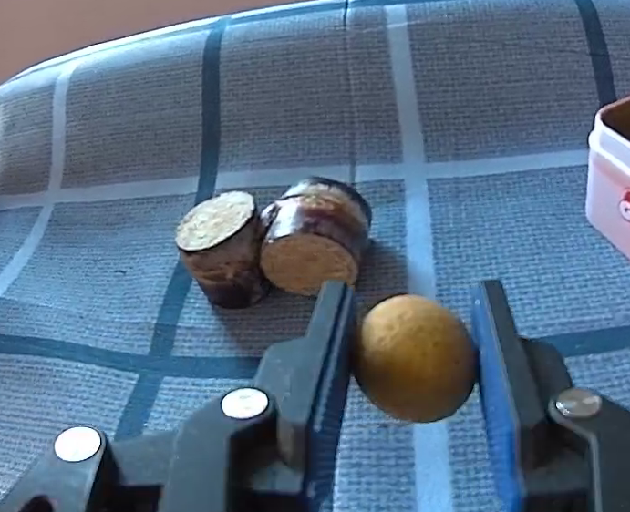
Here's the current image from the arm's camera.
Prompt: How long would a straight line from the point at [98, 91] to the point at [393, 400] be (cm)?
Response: Approx. 27.7 centimeters

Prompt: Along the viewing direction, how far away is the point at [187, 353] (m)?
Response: Approx. 0.214 meters

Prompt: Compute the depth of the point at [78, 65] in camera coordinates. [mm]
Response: Approx. 318 millimeters

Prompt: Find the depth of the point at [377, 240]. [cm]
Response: Approx. 23.7 centimeters

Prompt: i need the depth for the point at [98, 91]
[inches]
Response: Approx. 12.1 inches

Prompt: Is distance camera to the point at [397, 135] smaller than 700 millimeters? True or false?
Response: True

